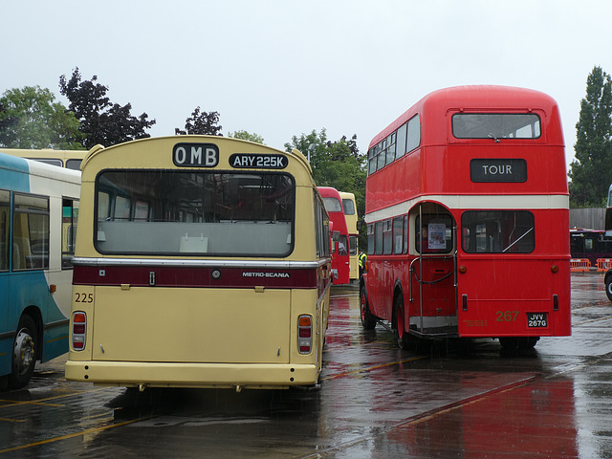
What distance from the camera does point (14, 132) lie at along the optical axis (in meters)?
45.3

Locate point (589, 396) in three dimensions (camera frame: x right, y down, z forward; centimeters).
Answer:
(353, 208, 1038)

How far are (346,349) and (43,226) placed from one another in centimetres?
668

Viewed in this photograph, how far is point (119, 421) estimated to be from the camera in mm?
8805

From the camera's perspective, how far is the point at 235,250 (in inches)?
343

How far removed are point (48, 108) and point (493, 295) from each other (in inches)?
1534

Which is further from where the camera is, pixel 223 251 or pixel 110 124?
pixel 110 124

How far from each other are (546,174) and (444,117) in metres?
1.90

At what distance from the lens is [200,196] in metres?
8.77

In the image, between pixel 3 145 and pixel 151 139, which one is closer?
pixel 151 139

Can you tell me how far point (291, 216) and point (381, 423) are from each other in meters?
2.36

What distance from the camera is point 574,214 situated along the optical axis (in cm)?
7919

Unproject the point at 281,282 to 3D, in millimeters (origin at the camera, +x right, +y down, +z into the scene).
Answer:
(-252, 549, 8633)

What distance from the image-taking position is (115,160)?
347 inches

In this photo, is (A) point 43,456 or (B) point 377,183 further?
(B) point 377,183

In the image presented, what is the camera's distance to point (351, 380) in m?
12.0

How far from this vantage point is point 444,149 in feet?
45.0

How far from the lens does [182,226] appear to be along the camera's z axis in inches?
344

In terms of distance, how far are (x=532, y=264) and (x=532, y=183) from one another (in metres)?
1.33

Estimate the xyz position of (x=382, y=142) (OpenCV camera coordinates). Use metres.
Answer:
(1.68, -1.91, 18.25)

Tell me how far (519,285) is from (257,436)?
693 centimetres

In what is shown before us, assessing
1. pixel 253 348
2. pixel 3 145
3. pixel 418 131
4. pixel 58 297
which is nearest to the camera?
pixel 253 348

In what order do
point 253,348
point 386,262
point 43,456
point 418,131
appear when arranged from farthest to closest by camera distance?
1. point 386,262
2. point 418,131
3. point 253,348
4. point 43,456
